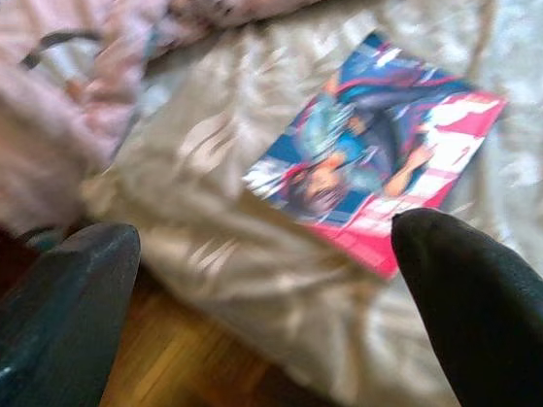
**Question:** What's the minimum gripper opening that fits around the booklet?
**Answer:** Looks like 6.0 inches.

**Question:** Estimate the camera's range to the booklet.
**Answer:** 14.2 inches from the camera.

